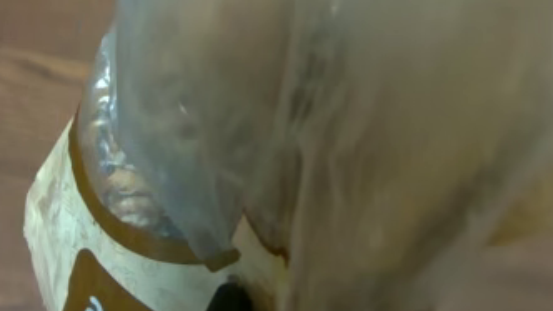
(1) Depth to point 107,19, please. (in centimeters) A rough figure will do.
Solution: 34 centimeters.
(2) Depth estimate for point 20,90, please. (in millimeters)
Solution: Looks like 352 millimeters.
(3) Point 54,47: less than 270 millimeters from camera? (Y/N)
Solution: N
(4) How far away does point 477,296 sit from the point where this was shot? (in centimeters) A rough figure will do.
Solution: Roughly 34 centimeters.
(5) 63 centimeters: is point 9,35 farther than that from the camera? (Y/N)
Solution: N
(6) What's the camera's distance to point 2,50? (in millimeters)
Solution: Looks like 350 millimeters.
